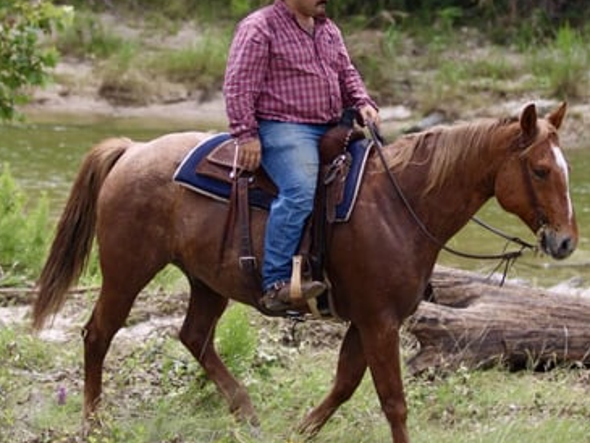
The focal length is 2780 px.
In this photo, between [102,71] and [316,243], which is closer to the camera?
[316,243]

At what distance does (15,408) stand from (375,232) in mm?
2290

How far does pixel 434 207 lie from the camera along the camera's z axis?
13.0 metres

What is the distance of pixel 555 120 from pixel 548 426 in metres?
2.06

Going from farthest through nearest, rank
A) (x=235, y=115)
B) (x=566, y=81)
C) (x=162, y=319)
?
1. (x=566, y=81)
2. (x=162, y=319)
3. (x=235, y=115)

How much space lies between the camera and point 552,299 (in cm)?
1732

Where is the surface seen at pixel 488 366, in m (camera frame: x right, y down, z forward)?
(1.17, 0.87, 16.75)

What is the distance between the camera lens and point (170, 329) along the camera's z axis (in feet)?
57.0

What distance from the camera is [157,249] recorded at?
13947 mm

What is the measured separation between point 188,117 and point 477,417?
31.5 m

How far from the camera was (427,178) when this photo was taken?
13.0 metres

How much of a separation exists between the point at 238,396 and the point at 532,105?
2952 millimetres

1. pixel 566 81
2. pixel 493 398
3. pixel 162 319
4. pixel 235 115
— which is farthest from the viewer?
pixel 566 81

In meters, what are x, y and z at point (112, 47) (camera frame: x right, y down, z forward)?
(-3.34, -3.18, 51.02)

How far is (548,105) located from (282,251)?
108ft

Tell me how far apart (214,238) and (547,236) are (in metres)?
2.03

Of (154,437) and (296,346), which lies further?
(296,346)

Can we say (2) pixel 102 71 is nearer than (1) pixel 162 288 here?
No

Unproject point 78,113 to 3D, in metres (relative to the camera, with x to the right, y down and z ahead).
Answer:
(-3.64, -1.81, 46.88)

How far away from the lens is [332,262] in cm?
1310

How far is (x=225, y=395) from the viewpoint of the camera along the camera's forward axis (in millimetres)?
14205

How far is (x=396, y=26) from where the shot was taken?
5329 cm

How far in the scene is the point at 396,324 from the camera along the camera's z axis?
13.0 meters
